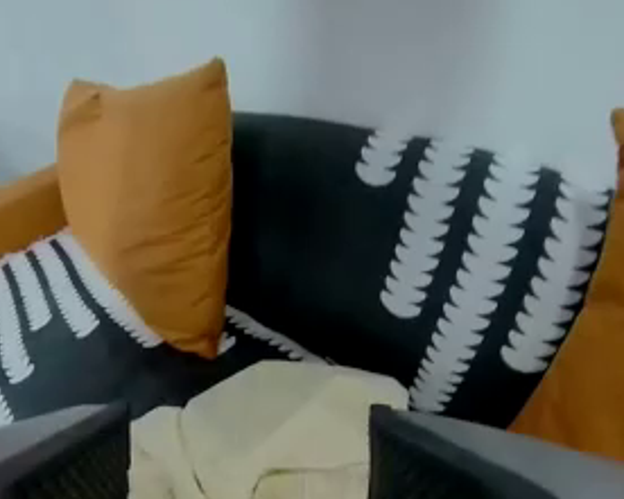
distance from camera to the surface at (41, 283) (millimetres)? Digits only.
518
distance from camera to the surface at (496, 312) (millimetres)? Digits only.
303
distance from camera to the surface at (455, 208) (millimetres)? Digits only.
312
